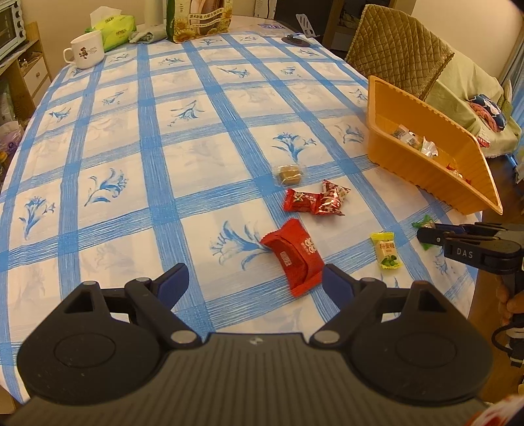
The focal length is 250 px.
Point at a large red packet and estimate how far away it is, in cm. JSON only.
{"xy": [294, 256], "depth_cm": 20.6}
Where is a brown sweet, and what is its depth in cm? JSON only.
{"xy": [288, 173], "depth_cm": 27.5}
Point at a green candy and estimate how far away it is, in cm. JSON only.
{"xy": [425, 223], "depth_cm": 25.5}
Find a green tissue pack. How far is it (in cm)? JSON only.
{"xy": [114, 29], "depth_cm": 46.4}
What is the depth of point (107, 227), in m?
0.222
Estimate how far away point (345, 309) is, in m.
0.072
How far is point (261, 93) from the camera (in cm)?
39.0
